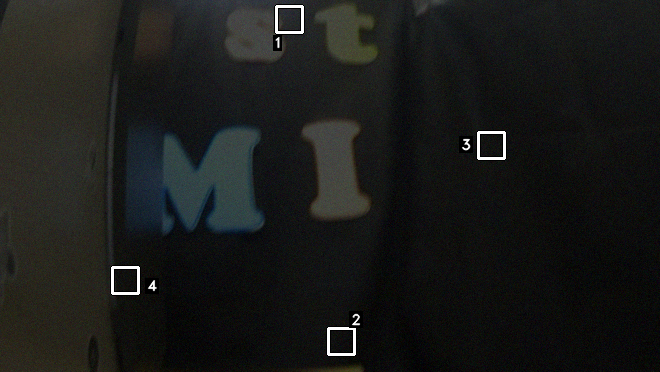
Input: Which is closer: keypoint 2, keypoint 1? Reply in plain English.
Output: The nearer one is keypoint 2.
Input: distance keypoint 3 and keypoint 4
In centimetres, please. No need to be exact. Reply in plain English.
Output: roughly 88 centimetres
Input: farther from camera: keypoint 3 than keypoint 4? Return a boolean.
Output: True
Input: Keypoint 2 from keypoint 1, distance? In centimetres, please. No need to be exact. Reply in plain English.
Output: The distance is about 109 centimetres.
